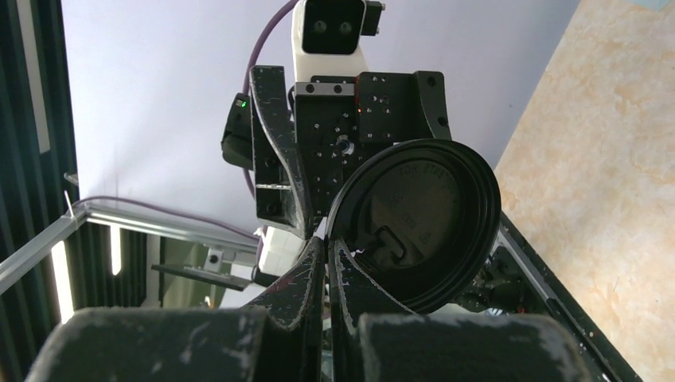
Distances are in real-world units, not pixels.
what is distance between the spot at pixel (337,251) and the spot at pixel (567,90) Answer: 0.644 m
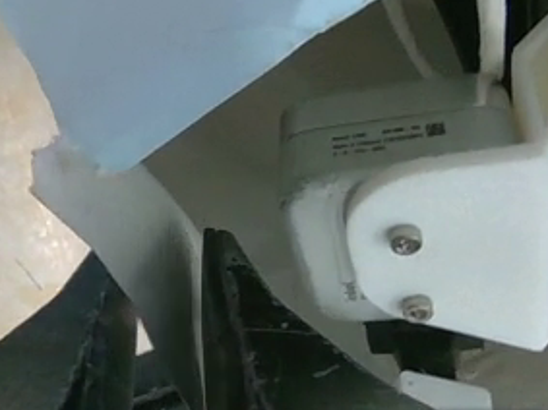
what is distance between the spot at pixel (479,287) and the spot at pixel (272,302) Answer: 0.061 m
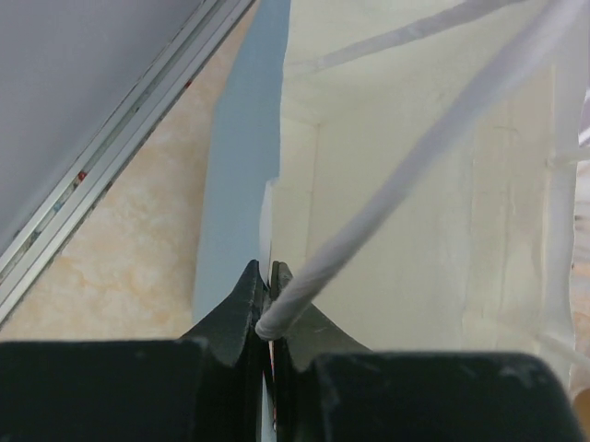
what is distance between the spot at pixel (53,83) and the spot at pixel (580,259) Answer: 0.405 m
